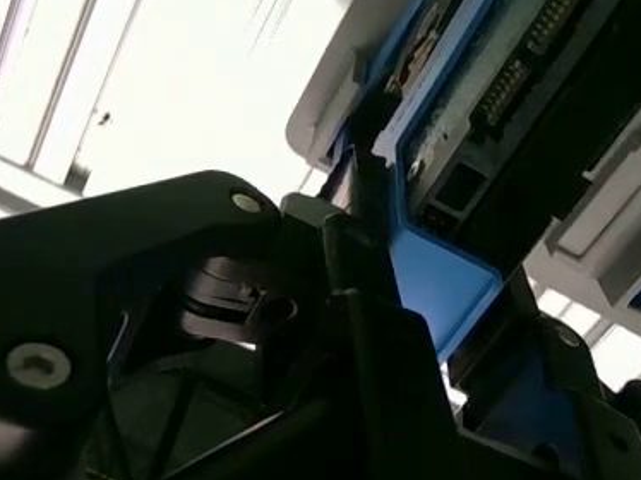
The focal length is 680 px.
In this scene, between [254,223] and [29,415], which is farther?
[254,223]

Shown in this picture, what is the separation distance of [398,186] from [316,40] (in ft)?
0.485

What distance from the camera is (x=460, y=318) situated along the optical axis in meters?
0.122

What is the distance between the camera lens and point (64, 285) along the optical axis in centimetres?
7.8

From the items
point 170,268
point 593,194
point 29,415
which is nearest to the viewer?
point 29,415

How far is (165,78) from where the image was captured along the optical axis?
0.274m

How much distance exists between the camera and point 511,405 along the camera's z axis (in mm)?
115

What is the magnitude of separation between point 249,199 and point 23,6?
0.655ft

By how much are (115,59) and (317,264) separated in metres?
0.193

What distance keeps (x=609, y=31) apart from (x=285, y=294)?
0.064 m

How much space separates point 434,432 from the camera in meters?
0.076

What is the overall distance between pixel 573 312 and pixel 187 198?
0.250 meters

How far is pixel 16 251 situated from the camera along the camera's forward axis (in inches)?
3.12

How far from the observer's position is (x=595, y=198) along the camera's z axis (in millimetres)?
265

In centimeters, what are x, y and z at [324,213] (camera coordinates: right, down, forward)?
(0.1, -0.5, 12.7)

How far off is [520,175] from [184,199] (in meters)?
0.054

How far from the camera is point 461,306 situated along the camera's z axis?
0.395ft

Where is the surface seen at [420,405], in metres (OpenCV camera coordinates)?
(0.012, 0.020, 0.079)

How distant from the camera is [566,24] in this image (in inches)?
4.04

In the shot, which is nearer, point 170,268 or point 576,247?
point 170,268

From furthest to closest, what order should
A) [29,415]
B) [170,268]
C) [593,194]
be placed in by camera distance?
[593,194]
[170,268]
[29,415]

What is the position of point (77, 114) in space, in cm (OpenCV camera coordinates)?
(-9.7, -5.1, 28.5)
